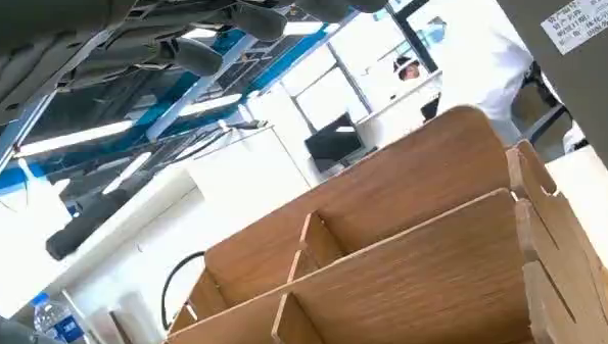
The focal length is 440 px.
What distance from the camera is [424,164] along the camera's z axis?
0.214 metres

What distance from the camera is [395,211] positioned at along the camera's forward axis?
0.227m

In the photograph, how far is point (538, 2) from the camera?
30.8 centimetres

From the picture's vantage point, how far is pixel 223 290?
0.288 m

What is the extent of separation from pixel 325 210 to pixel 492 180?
0.275 ft

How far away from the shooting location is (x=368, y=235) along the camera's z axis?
23.7 cm

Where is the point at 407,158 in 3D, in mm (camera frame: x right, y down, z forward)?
(49, -6, 215)

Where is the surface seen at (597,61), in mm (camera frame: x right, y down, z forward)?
(203, -76, 318)

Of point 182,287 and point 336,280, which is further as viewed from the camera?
point 182,287

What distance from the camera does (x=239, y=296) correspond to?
11.21 inches

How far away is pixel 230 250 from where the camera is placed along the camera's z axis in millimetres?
277

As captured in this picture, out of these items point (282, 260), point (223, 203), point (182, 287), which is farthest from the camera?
point (182, 287)

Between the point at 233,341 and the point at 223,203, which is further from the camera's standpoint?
the point at 223,203

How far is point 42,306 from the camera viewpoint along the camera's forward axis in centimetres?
77.4

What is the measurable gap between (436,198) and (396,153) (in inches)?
1.17

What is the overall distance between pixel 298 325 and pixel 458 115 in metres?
0.117

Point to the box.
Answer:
[441, 278]
